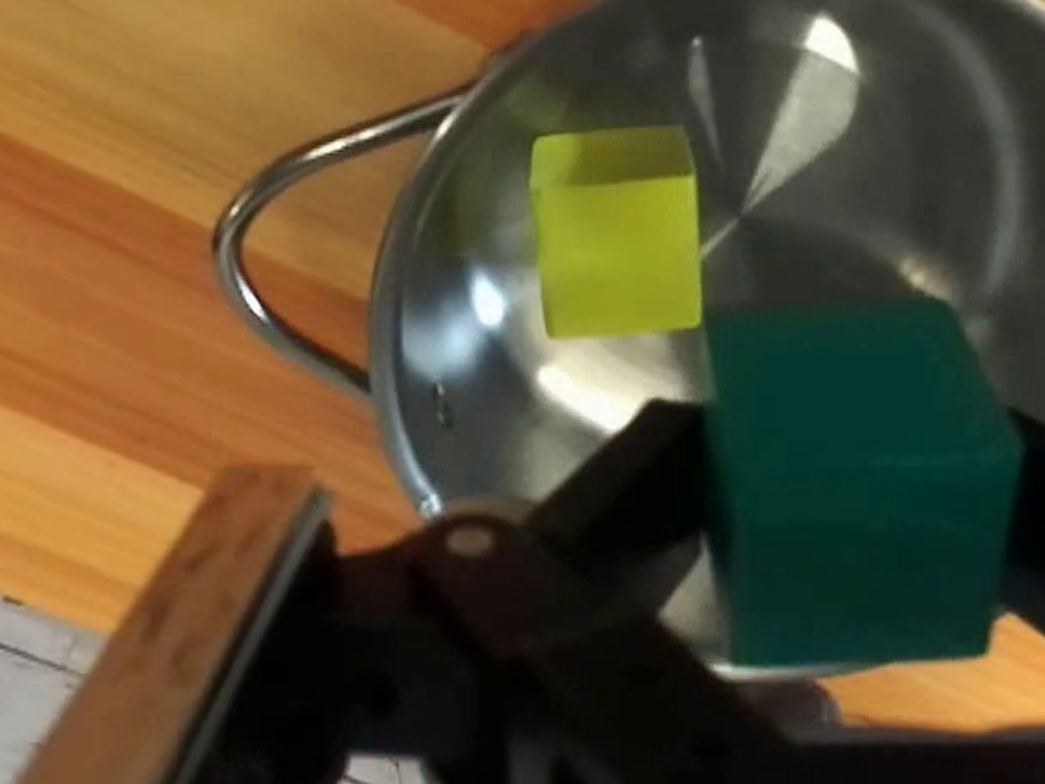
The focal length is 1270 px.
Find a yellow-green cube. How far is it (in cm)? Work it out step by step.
Position in the image: (620, 246)
Opposite edges: (608, 128), (622, 335)
Apparent size = √((622 − 608)² + (335 − 128)²) = 207 px
True size ≈ 3.7 cm
Distance = focal length × true size / apparent size = 1270 × 3.7 / 207 = 22.7 cm
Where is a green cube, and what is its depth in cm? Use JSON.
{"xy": [861, 487], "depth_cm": 13.2}
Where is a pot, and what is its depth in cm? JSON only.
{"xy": [1035, 211], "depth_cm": 22.3}
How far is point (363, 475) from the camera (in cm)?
28.5
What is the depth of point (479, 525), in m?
0.12
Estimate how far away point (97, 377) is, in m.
0.27
